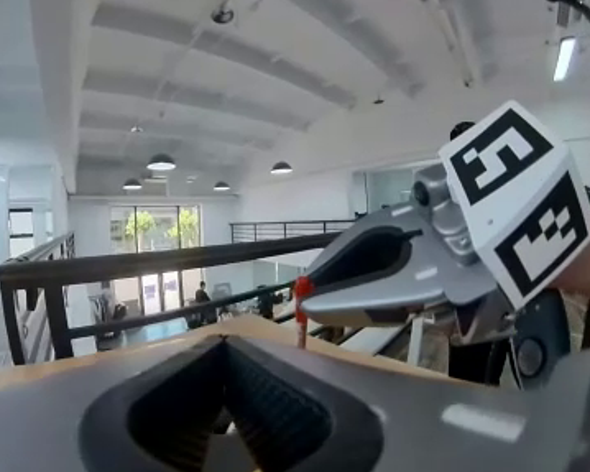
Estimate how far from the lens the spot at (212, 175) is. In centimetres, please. 595.2 cm
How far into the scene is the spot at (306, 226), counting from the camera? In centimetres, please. 619.2 cm
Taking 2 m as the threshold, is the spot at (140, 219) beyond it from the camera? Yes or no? yes
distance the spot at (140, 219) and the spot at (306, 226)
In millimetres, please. 4009 mm
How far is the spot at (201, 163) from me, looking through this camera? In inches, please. 226.4 in
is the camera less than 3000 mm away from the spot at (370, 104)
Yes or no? no
